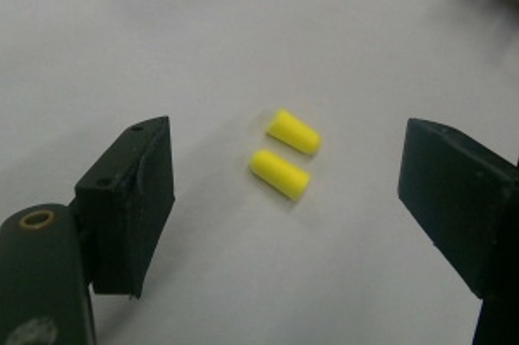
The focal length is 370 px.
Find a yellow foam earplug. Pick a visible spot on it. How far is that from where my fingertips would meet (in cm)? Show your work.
Where the fingertips would meet: pixel (282, 145), depth ≈ 11.2 cm
Yellow foam earplug: pixel (282, 175), depth ≈ 15.2 cm
Ahead = object depth - fingertip depth = 15.2 - 11.2 = 4.0 cm
Right of the fingertips ≈ 0.4 cm
Down from the fingertips ≈ 1.3 cm
Straight-line distance = √(ahead² + right² + down²) = √(4.0² + 0.4² + 1.3²) = 4.2 cm
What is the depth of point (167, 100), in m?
0.16
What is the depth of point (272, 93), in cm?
18.5
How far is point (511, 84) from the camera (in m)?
0.28
